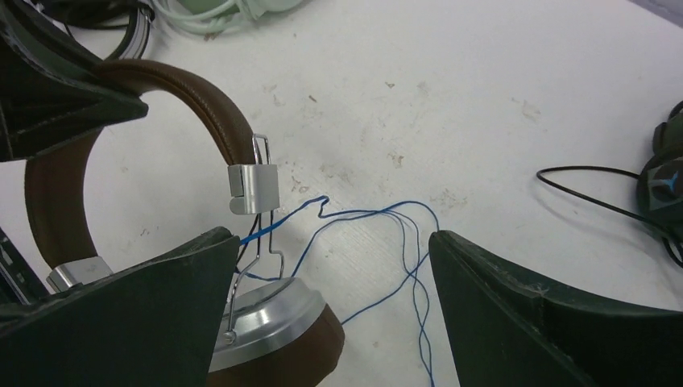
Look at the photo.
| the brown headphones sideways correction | 1.9 cm to the left |
